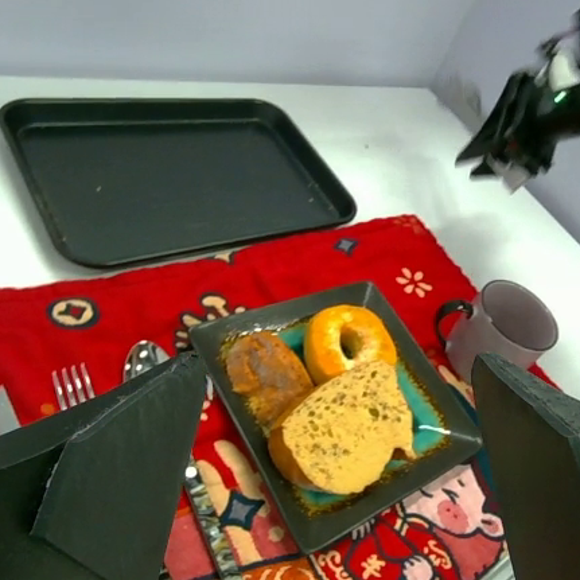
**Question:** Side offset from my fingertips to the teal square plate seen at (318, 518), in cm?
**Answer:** Probably 2 centimeters to the left.

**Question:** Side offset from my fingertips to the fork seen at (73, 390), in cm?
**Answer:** Probably 20 centimeters to the left.

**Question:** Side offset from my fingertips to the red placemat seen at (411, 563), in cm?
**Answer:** Probably 5 centimeters to the right.

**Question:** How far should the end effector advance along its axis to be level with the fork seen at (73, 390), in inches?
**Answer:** The fork seen at (73, 390) is 4 inches ahead.

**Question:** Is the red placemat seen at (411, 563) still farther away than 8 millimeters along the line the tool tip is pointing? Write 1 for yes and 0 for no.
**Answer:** 1

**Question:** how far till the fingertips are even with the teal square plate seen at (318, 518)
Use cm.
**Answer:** Something like 4 centimeters.

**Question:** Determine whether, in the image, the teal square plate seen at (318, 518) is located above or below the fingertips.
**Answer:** The teal square plate seen at (318, 518) appears below the fingertips in the image.

